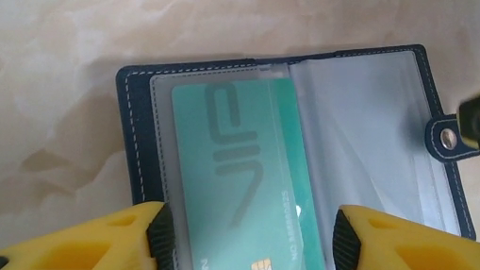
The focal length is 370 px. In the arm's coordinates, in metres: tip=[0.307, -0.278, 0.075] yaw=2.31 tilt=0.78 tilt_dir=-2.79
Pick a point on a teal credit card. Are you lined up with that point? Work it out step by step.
Teal credit card: at (255, 247)
Going straight down, the gripper lands at: (207, 208)
Offset right in the picture ≈ 0.019 m
Offset up in the picture ≈ -0.015 m
Picture right, in the arm's axes = (cos(yaw), sin(yaw)) = (cos(2.31), sin(2.31)) = (-0.674, 0.739)
Picture up, in the arm's axes = (-sin(yaw), cos(yaw)) = (-0.739, -0.674)
Move = offset right × picture right + offset up × picture up = 0.019 × (-0.674, 0.739) + (-0.015) × (-0.739, -0.674) = (-0.002, 0.024) m
Target = tip + move = (0.307, -0.278) + (-0.002, 0.024) = (0.305, -0.254) m
Length of the move = √((-0.002)² + 0.024²) = 0.024 m
Lined up (within 0.02 m)? 0.024 ≥ 0.02, so no
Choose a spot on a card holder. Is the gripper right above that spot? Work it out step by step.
Card holder: at (366, 102)
Going straight down, the gripper lands at: (207, 208)
Offset right in the picture ≈ 0.074 m
Offset up in the picture ≈ 0.047 m
Picture right, in the arm's axes = (cos(yaw), sin(yaw)) = (cos(2.31), sin(2.31)) = (-0.674, 0.739)
Picture up, in the arm's axes = (-sin(yaw), cos(yaw)) = (-0.739, -0.674)
Move = offset right × picture right + offset up × picture up = 0.074 × (-0.674, 0.739) + 0.047 × (-0.739, -0.674) = (-0.085, 0.023) m
Target = tip + move = (0.307, -0.278) + (-0.085, 0.023) = (0.222, -0.255) m
Length of the move = √((-0.085)² + 0.023²) = 0.088 m
Lined up (within 0.02 m)? 0.088 ≥ 0.02, so no
